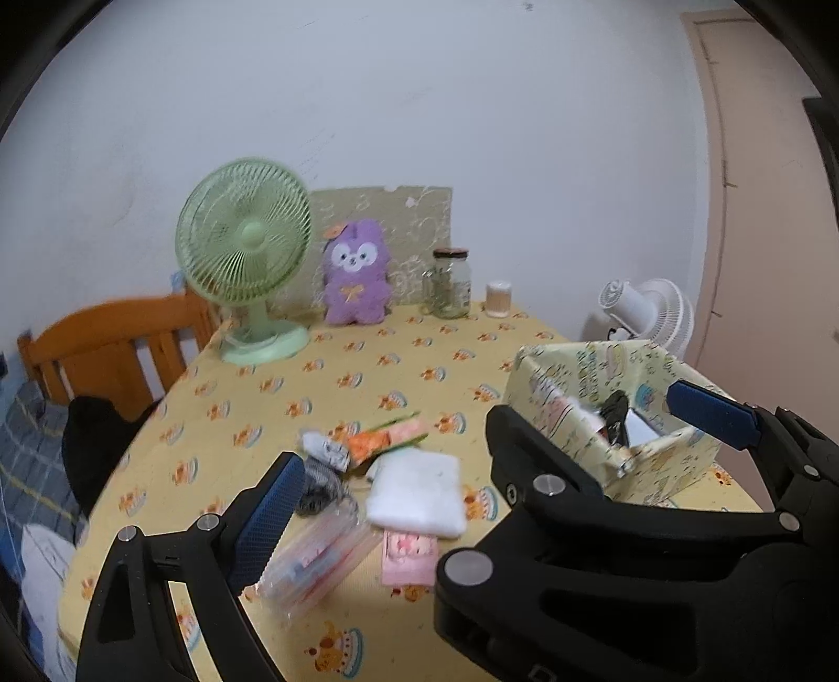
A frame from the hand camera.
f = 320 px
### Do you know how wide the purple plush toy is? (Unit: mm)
About 121 millimetres.

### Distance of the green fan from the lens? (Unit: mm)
Somewhere near 354 millimetres.

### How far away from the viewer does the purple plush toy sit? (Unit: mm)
Looks like 595 millimetres.

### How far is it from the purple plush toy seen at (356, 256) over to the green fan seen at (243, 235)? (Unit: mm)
268 millimetres

